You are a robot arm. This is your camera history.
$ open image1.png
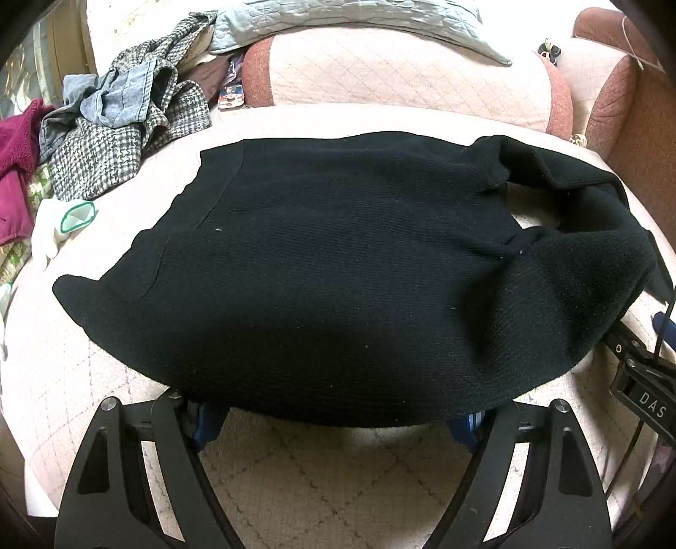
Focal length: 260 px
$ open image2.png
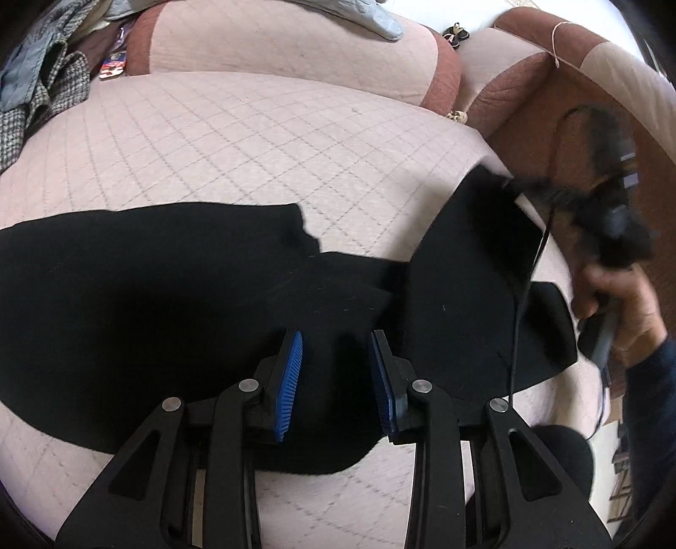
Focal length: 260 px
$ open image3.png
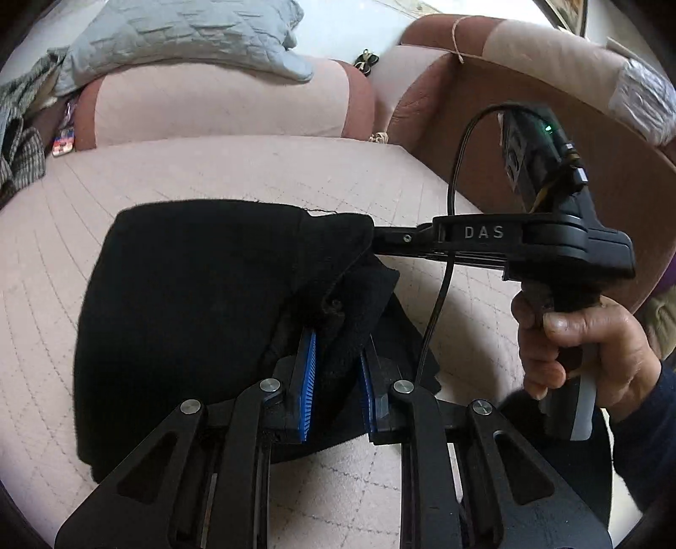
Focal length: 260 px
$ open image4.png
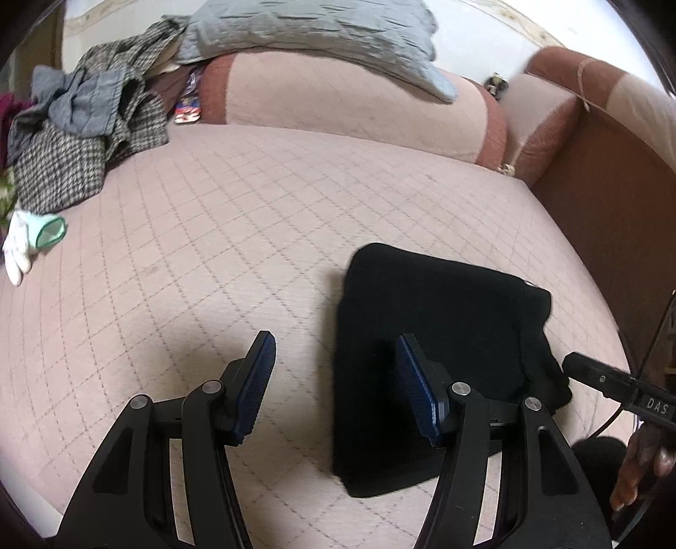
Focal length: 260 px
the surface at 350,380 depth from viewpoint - 0.135 metres
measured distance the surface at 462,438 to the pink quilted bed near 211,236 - 0.261 metres
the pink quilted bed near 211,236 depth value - 0.241 metres
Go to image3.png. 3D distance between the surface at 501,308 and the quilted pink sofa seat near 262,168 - 0.368 metres
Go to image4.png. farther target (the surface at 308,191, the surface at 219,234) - The surface at 308,191
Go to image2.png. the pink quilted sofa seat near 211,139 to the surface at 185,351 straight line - 0.212 metres
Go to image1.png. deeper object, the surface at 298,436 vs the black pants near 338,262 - The black pants near 338,262
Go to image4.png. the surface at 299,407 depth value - 0.155 metres
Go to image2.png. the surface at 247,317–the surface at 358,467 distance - 0.105 metres
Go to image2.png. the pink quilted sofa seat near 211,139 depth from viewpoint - 0.217 metres
